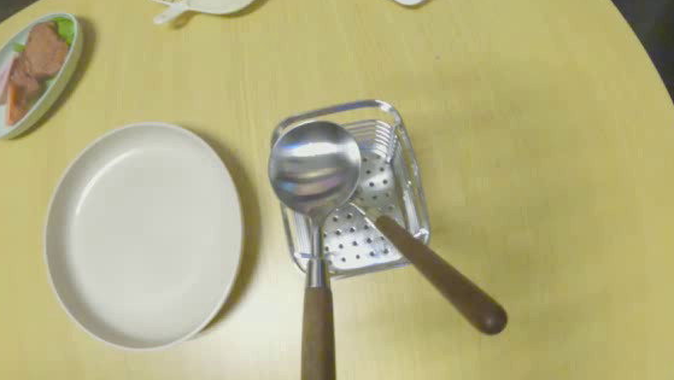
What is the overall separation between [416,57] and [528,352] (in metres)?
0.310

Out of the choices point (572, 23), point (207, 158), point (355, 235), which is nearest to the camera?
point (355, 235)

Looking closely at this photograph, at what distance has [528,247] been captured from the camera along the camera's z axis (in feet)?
0.950

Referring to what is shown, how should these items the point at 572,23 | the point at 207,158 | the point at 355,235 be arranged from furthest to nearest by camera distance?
the point at 572,23
the point at 207,158
the point at 355,235

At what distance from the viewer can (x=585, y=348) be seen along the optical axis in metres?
0.261

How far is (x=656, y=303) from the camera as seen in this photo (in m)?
0.265

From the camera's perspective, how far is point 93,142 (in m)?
0.314

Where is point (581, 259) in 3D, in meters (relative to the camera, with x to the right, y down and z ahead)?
(0.207, 0.058, 0.283)

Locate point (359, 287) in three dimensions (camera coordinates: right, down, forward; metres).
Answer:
(0.018, 0.085, 0.293)

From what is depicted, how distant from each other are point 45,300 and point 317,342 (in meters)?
0.353

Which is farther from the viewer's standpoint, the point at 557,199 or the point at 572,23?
the point at 572,23

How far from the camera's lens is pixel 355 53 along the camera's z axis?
0.353m

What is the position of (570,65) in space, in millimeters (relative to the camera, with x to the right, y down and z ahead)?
(234, -155, 334)

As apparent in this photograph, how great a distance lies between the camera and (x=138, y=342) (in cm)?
27.8

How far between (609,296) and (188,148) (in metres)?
0.391

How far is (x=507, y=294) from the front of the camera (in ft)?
0.920

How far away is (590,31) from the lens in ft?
1.134

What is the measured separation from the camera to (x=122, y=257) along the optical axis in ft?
1.027

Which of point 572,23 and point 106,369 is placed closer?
point 106,369

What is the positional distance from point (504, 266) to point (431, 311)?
0.072m

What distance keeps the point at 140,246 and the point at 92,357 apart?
0.454 ft

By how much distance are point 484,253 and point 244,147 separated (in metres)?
0.223

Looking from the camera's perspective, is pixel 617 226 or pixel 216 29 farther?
pixel 216 29
